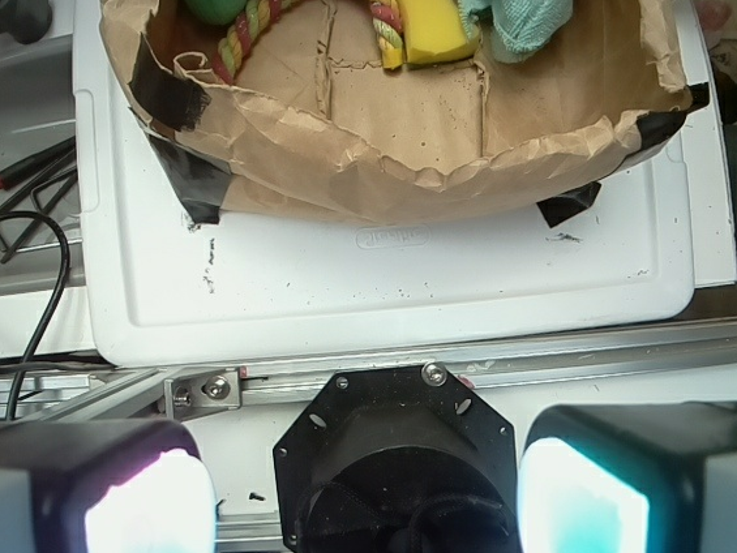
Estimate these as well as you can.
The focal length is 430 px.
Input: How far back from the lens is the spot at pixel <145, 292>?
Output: I'd estimate 31.0 centimetres.
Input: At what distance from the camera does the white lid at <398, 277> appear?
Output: It's about 30.7 centimetres away.
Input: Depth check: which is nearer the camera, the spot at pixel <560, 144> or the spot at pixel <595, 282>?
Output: The nearer one is the spot at pixel <560, 144>.
